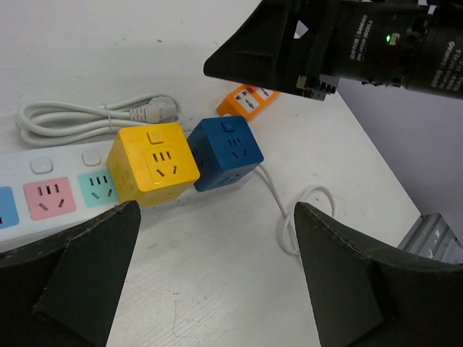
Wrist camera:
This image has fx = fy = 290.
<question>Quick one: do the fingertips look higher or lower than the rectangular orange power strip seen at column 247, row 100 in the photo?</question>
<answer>lower</answer>
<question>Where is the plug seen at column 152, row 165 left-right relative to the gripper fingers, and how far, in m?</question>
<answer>left 0.057 metres</answer>
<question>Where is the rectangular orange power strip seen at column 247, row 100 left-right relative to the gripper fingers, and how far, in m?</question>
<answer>right 0.035 metres</answer>
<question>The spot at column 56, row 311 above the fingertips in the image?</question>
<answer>no</answer>
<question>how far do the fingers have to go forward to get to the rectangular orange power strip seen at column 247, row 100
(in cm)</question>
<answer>27.5 centimetres</answer>
